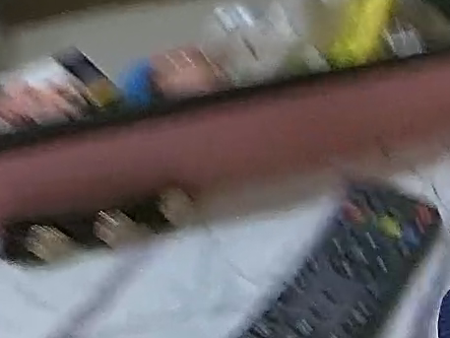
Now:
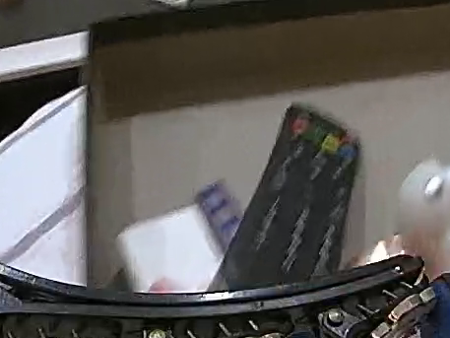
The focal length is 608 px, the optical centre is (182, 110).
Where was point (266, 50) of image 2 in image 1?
out of view
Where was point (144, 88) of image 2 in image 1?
[33, 8]
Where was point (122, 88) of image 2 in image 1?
[15, 8]
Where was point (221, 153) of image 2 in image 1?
[89, 43]
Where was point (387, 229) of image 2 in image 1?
[210, 76]
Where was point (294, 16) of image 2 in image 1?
out of view
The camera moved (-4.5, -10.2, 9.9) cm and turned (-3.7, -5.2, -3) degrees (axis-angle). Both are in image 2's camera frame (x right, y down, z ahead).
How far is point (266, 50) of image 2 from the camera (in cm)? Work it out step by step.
In image 1: out of view, so can't triangulate
Depth by eye: about 36.3 cm
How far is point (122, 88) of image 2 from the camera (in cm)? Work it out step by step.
In image 1: (15, 8)
Lens distortion: too large to triangulate
Depth by eye: about 36.0 cm
